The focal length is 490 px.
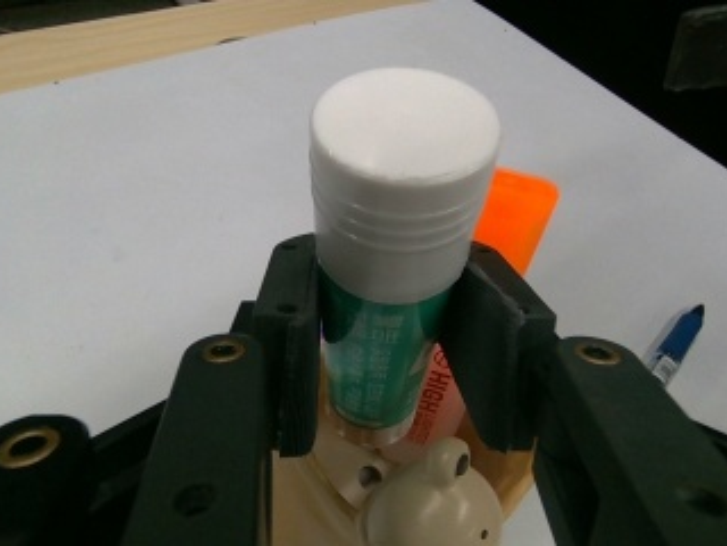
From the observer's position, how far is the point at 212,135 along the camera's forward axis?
29.3 cm

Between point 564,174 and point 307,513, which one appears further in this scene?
point 564,174

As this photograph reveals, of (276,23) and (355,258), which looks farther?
(276,23)

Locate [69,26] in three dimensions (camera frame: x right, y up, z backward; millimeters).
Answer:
(-221, 185, -358)

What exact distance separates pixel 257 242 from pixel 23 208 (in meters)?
0.115

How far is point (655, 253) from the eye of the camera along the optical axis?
1.043ft

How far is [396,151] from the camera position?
60mm

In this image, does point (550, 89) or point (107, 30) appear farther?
point (550, 89)

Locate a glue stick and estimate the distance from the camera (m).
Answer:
(389, 260), 0.067 m

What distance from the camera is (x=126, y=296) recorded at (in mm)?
218

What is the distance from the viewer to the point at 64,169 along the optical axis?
253 mm

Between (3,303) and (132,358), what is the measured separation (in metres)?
0.062

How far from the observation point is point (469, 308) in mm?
82

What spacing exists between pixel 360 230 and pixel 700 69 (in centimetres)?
15.5

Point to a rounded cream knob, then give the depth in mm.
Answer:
(435, 513), 95 mm

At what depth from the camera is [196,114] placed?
30.1 centimetres

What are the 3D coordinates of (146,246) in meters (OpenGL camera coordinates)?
(-0.106, 0.013, -0.236)

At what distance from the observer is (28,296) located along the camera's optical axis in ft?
0.680

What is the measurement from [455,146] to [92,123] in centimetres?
28.3
